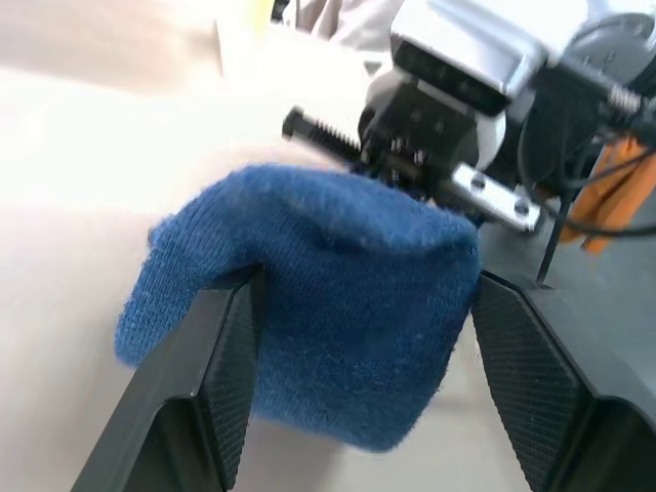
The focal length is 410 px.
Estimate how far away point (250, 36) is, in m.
0.397
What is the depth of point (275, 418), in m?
0.112
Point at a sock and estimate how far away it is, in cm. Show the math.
Pixel: (328, 298)
Opposite edges: (149, 235), (451, 350)
Apparent span = √((451 - 149)² + (350 - 235)²) = 323 px
Physical span ≈ 8.1 cm
Distance = focal length · physical span / apparent span = 410 · 8.1 / 323 = 10.3 cm
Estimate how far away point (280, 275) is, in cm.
9.8
